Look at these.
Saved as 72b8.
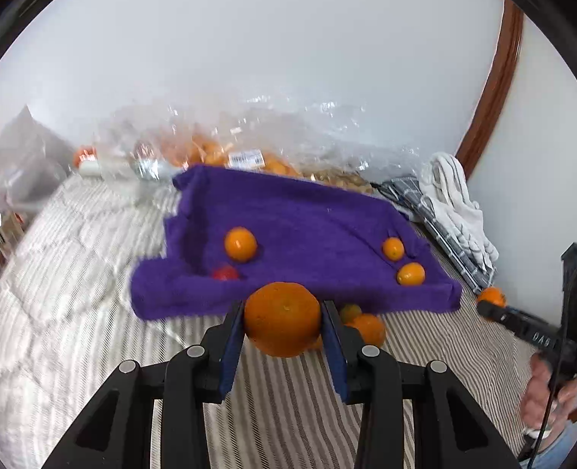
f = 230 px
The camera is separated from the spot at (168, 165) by two hundred ninety-three millimetres.
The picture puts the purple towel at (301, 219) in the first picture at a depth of three hundred twenty-one millimetres.
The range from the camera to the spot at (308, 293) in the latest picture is one hundred fifteen millimetres.
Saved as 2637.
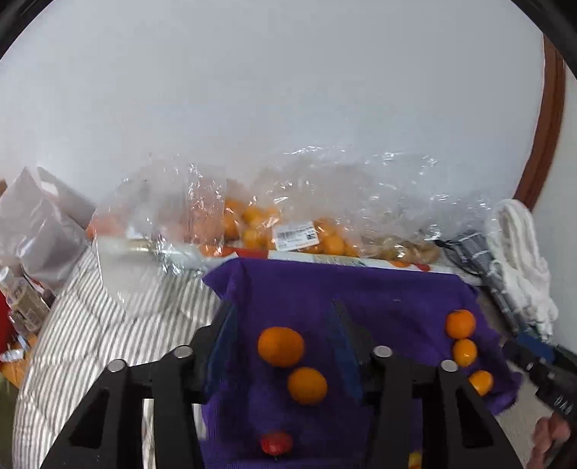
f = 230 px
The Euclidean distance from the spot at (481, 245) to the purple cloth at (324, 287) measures three hundred thirty-three millimetres.
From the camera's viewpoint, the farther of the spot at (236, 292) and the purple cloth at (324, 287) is the purple cloth at (324, 287).
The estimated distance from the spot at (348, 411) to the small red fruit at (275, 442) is seventy-three millimetres.
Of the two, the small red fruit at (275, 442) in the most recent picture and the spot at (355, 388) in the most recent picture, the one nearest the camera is the spot at (355, 388) in the most recent picture.
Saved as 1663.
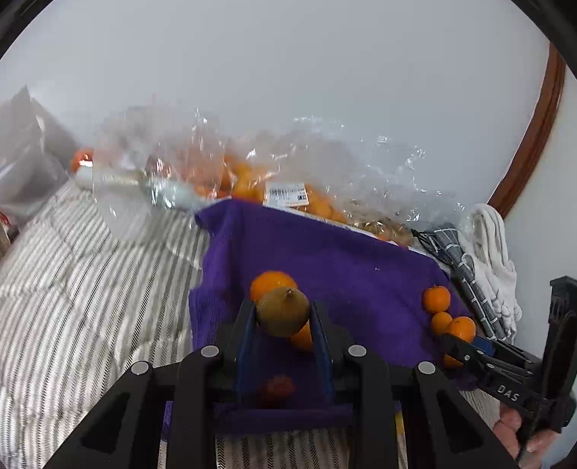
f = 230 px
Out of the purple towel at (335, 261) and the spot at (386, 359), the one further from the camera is the purple towel at (335, 261).
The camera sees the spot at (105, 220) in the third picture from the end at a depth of two hundred twenty millimetres.
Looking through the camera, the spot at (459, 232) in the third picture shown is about four hundred twenty-seven millimetres away.
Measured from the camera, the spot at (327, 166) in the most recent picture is three hundred forty-five millimetres away.
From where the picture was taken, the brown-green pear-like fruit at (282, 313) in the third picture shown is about one hundred four millimetres away.
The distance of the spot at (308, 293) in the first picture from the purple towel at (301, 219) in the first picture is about two hundred thirteen millimetres.
